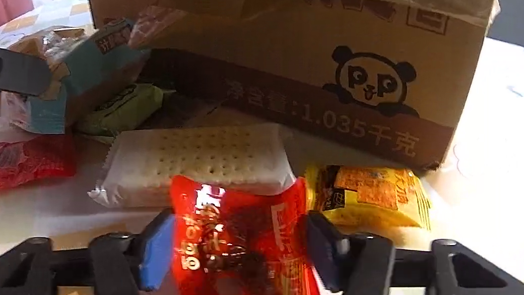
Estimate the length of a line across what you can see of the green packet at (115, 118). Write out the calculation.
Real size ≈ 6.0 cm
Endpoints: (90, 136), (160, 88)
Apparent size = √((160 - 90)² + (136 - 88)²) = 85 px
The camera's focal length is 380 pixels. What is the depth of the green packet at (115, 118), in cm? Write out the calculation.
Depth = focal length × real size / apparent size = 380 × 6.0 / 85 = 26.8 cm
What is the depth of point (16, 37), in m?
0.431
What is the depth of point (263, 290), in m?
0.121
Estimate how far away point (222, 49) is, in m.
0.241
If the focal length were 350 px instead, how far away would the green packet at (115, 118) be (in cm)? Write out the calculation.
Depth = focal length × real size / apparent size = 350 × 6.0 / 85 = 24.7 cm
